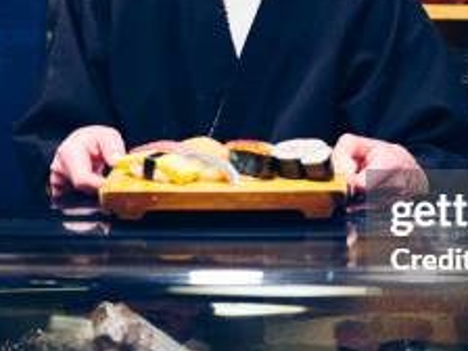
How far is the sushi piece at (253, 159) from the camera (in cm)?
215.4
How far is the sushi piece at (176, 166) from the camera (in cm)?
209.8
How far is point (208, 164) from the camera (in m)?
2.13
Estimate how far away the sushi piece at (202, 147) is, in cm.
223.6
